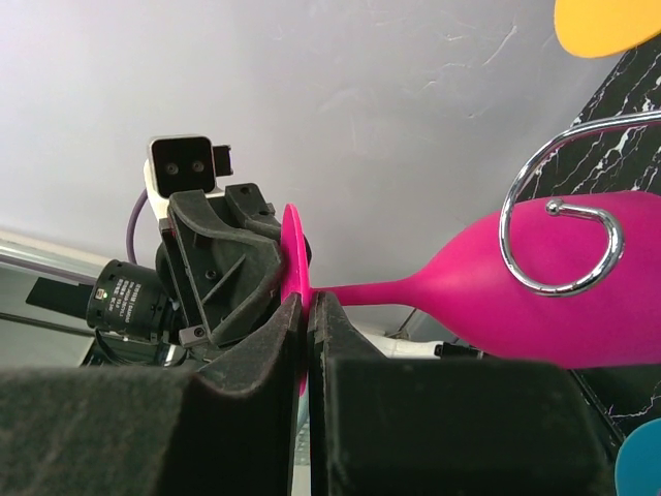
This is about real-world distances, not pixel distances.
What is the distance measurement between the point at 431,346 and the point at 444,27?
403 mm

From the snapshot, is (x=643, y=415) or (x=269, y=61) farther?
(x=269, y=61)

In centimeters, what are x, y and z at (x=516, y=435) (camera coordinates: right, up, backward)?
(1.4, -1.4, -3.1)

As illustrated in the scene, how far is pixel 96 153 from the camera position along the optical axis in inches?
23.45

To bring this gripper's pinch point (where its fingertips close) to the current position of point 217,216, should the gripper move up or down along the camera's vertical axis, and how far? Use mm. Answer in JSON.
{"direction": "up", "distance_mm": 38}

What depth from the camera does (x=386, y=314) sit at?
0.824 meters

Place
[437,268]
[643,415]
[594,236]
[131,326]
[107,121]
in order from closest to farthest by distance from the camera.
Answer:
[594,236] < [437,268] < [131,326] < [643,415] < [107,121]

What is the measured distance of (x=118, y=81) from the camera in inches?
21.17

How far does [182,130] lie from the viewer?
1.913 ft

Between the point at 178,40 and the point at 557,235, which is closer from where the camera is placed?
the point at 557,235

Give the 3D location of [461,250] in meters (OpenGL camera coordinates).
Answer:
(0.055, 0.001, -0.171)

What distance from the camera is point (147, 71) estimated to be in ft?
1.750

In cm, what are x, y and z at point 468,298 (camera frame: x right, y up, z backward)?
(5.4, -1.8, -16.1)

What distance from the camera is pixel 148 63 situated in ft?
1.730

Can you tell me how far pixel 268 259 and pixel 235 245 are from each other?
0.121 ft

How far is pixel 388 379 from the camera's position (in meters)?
0.033

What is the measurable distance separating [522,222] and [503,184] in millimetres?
542

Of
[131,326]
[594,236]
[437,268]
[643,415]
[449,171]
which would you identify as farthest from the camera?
[449,171]

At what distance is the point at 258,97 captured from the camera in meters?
0.560

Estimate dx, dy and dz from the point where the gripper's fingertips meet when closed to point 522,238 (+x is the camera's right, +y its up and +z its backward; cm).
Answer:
(8.3, 2.2, -1.0)

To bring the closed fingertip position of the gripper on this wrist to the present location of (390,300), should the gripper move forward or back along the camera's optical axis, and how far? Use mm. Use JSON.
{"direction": "forward", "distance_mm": 22}

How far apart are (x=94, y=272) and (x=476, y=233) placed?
2.290 ft

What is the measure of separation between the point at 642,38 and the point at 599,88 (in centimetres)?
53.3

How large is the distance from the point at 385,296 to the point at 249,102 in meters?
0.474

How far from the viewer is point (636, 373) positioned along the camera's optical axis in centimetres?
39.7

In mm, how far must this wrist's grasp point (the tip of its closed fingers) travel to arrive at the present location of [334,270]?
602

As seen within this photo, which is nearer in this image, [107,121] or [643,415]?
[643,415]
